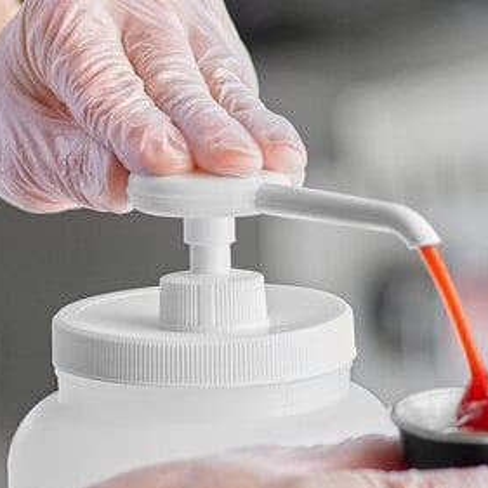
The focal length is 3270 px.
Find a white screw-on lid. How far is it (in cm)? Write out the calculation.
Location: (205, 344)
Endpoints: (56, 341), (351, 334)
Size in the image = sqrt((351 - 56)**2 + (341 - 334)**2) = 295 px
Physical size ~ 11.0 cm
Depth = focal length * physical size / size in the image = 3270 * 11.0 / 295 = 121.9 cm
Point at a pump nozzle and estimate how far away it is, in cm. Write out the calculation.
Location: (270, 200)
Endpoints: (131, 200), (429, 224)
Size in the image = sqrt((429 - 131)**2 + (224 - 200)**2) = 299 px
Physical size ~ 11.5 cm
Depth = focal length * physical size / size in the image = 3270 * 11.5 / 299 = 125.8 cm
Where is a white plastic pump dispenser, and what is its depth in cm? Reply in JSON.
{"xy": [171, 408], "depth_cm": 122.7}
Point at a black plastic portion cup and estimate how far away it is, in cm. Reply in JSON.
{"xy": [483, 445], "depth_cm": 117.6}
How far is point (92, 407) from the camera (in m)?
1.249
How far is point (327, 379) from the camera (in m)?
1.239
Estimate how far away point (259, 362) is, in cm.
120.8
